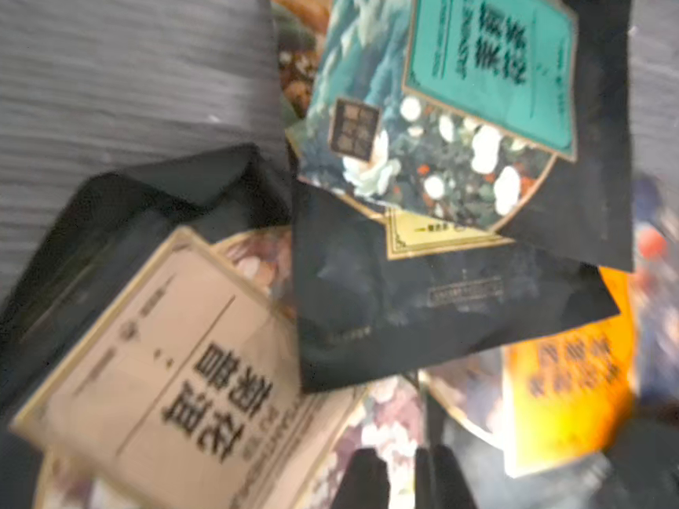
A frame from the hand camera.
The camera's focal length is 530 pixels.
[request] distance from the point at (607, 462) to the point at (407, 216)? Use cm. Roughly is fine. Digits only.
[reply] 8
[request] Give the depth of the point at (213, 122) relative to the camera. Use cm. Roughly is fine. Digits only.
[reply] 11
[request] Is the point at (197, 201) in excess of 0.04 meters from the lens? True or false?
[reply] True
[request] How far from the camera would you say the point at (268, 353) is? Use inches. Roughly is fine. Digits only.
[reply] 4
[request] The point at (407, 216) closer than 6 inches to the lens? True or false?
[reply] True
